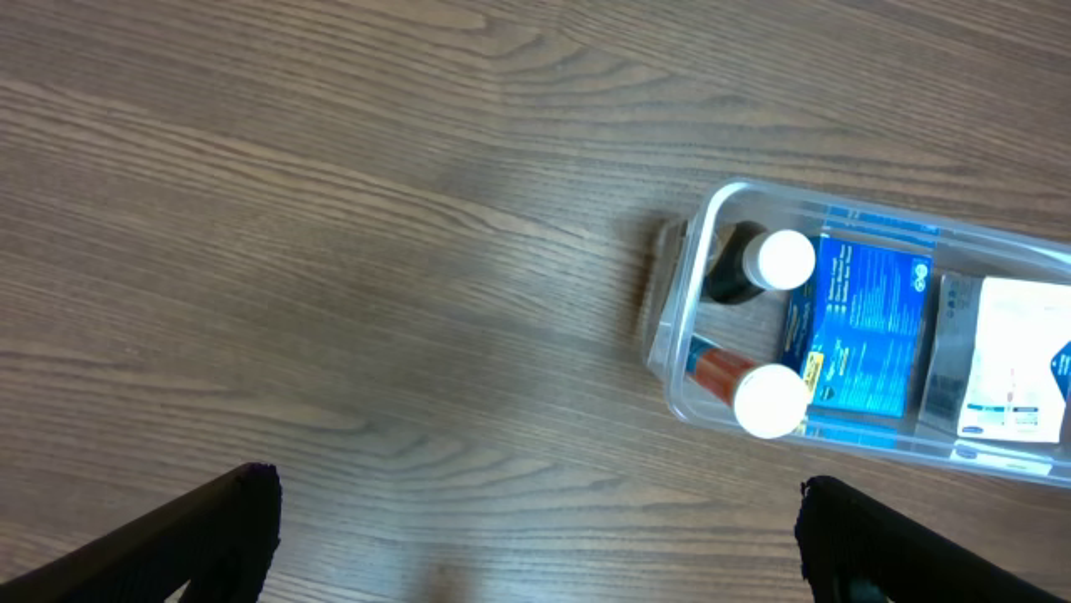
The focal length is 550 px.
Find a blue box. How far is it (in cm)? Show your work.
Location: (854, 320)
Opposite edges: (836, 409), (869, 244)
Span in the image = sqrt((869 - 836)^2 + (409 - 244)^2) = 168 px
Real span ≈ 11.0 cm
Depth = focal length * real span / span in the image = 550 * 11.0 / 168 = 36.0 cm
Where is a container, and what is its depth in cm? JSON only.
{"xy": [973, 250], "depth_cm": 32.2}
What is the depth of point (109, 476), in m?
0.353
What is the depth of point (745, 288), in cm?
29.3
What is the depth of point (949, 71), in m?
0.387
